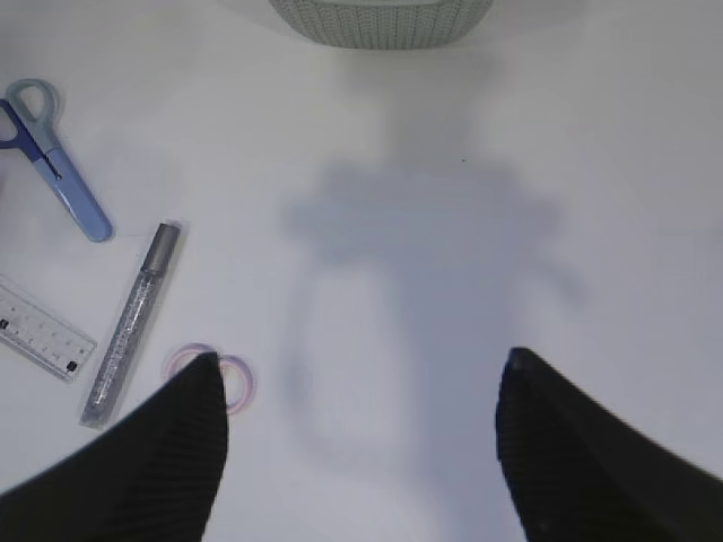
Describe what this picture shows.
Two dark gripper fingers are above a white table with blue scissors, a glittery silver tube, part of a white ruler and two thin rings on the left, and a grey textured container at the top edge.
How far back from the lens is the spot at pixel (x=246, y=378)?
about 34.3 cm
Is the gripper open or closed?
The gripper is open, with a wide gap between its two dark fingers.
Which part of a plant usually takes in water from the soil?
The roots usually take in water from the soil.
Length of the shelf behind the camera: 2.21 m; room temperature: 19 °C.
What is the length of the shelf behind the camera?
The shelf behind the camera is 2.21 m long.
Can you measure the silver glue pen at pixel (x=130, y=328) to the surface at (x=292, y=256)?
about 10.7 cm
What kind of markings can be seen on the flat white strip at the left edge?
Black ruler markings
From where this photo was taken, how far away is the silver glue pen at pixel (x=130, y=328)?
about 34.1 cm
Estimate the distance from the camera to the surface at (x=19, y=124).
about 36.5 cm
